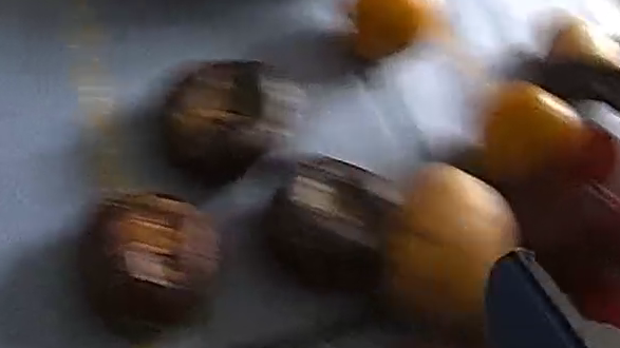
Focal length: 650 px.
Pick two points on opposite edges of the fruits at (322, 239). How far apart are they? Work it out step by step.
Actual size ≈ 3.9 cm
Opposite edges: (314, 288), (337, 160)
Apparent size = √((337 − 314)² + (288 − 160)²) = 130 px
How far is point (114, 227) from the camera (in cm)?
16.3
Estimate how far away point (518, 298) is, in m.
0.096
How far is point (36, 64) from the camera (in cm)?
22.3
